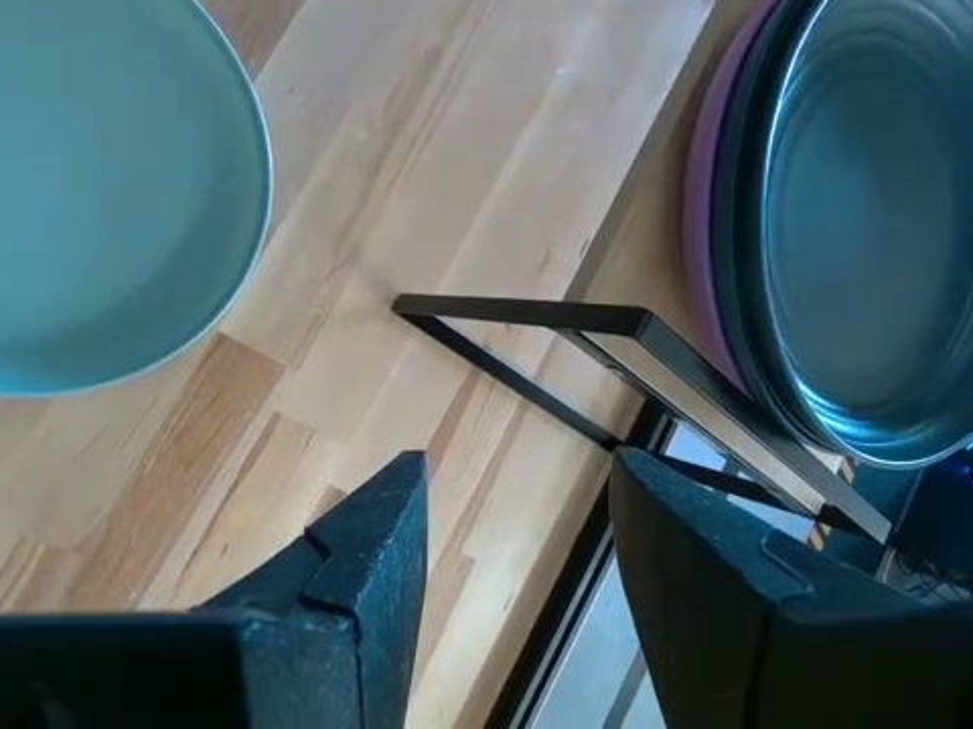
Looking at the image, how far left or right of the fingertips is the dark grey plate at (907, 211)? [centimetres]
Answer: 17.8 cm right.
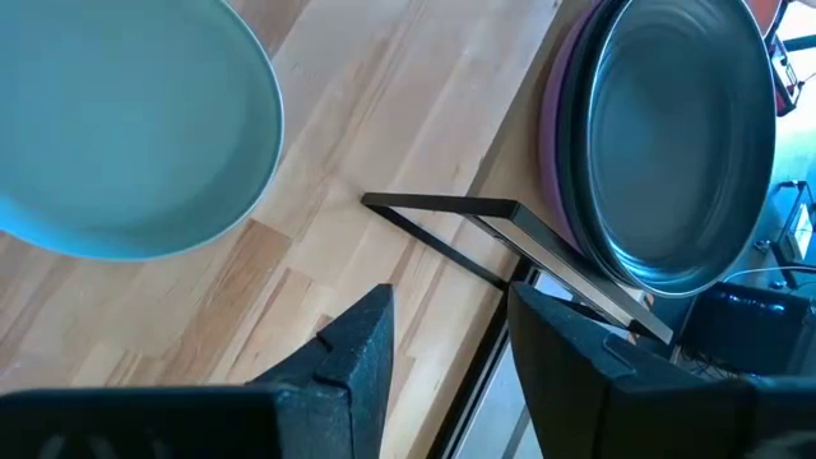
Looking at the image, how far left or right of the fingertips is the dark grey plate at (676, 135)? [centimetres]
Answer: 16.7 cm right.
